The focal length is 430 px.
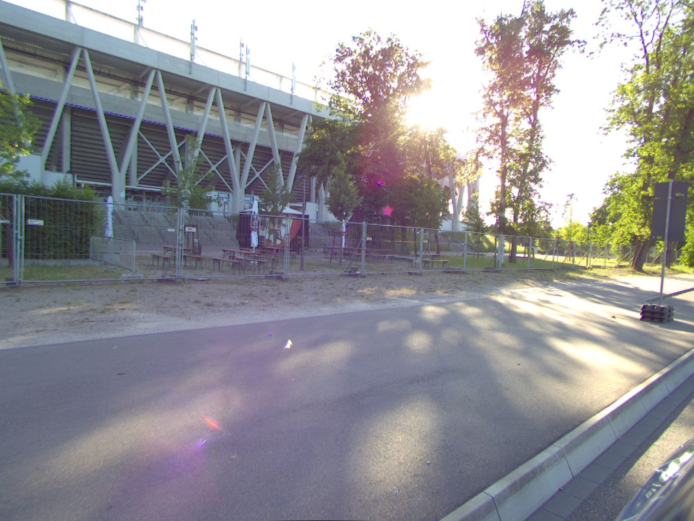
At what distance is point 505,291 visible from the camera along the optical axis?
13.9 metres

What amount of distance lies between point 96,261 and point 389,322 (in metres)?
12.3

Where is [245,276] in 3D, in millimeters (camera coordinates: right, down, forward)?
(-3266, 506, 13607)

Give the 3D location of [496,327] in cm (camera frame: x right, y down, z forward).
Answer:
(254, 110, 754)

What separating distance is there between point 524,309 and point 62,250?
47.7 ft

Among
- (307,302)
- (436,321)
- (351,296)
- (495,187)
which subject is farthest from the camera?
(495,187)

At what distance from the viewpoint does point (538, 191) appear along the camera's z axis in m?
35.0

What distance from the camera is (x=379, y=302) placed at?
990 cm

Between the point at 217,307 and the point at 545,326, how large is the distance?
19.8 feet

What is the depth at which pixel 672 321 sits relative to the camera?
933cm

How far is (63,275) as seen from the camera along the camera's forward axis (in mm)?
11208

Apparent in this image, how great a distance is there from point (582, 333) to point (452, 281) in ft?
26.4

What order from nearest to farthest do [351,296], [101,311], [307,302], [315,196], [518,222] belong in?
[101,311] → [307,302] → [351,296] → [518,222] → [315,196]

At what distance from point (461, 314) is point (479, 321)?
65 cm

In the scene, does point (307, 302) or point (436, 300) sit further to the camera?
point (436, 300)

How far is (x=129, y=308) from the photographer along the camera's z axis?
7380 millimetres

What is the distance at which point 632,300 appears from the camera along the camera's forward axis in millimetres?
13375

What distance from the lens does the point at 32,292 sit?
8419 mm

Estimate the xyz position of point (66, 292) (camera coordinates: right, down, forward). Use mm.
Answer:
(-5833, 647, 8645)

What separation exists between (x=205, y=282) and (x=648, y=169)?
3043 centimetres

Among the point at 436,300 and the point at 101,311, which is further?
the point at 436,300

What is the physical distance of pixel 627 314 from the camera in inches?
395

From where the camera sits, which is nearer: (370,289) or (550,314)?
(550,314)
